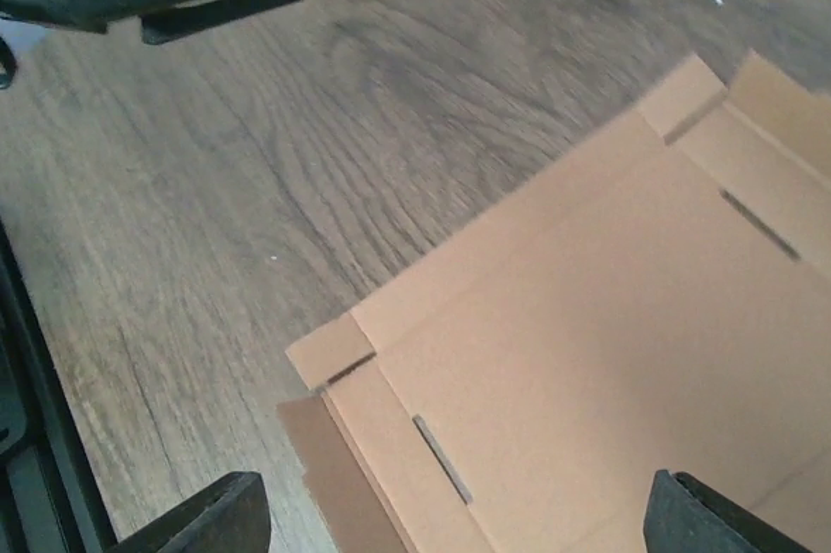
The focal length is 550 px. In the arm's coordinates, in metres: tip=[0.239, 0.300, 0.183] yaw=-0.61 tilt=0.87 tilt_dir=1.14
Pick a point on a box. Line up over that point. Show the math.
Box: at (679, 301)
Spot straight below the gripper: (536, 531)
Offset right in the picture ≈ 0.076 m
Offset up in the picture ≈ 0.104 m
Picture right, in the arm's axes = (cos(yaw), sin(yaw)) = (cos(-0.61), sin(-0.61)) = (0.820, -0.573)
Picture up, in the arm's axes = (-sin(yaw), cos(yaw)) = (0.573, 0.820)
Move = offset right × picture right + offset up × picture up = 0.076 × (0.820, -0.573) + 0.104 × (0.573, 0.820) = (0.122, 0.042) m
Goal = tip + move = (0.239, 0.300) + (0.122, 0.042) = (0.361, 0.342) m
Distance to move = √(0.122² + 0.042²) = 0.129 m
Lined up before moving (within 0.02 m)? 0.129 ≥ 0.02, so no
